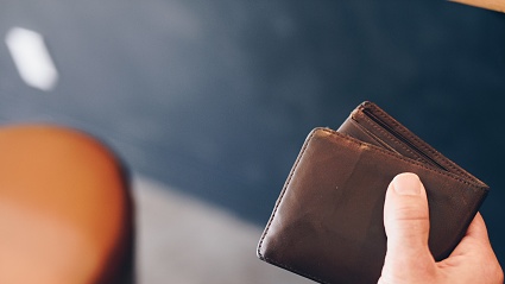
Tell me the distance from the viewpoint to the brown leather wallet at x=355, y=197. Use cm. Leave out the unit.
63.9
